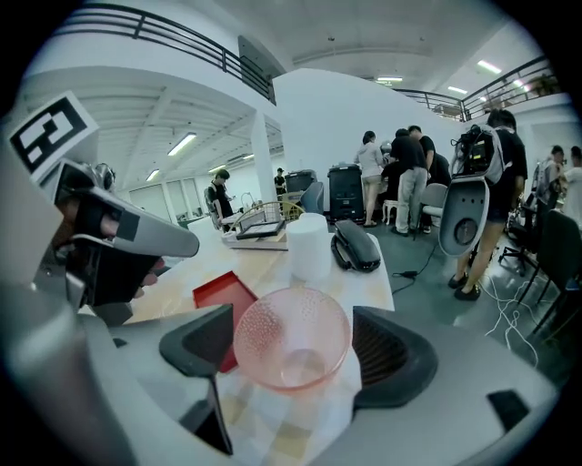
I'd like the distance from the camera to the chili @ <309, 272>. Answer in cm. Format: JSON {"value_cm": null}
Need depth of the tray @ <227, 296> from the camera. Answer in cm. Format: JSON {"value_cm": 24.0}
